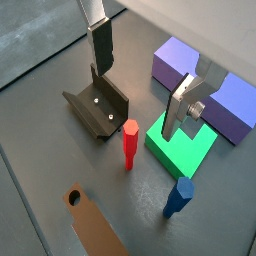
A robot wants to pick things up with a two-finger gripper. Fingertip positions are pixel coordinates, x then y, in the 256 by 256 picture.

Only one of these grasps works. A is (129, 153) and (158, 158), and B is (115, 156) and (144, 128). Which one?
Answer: B

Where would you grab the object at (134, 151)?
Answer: [[116, 140], [144, 142]]

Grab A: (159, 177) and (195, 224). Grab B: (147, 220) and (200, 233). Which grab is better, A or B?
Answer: A

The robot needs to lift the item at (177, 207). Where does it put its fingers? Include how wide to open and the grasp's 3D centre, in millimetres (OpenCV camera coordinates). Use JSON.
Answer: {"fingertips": [[166, 180], [191, 214]], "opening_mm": 44, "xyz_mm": [73, 71, 211]}

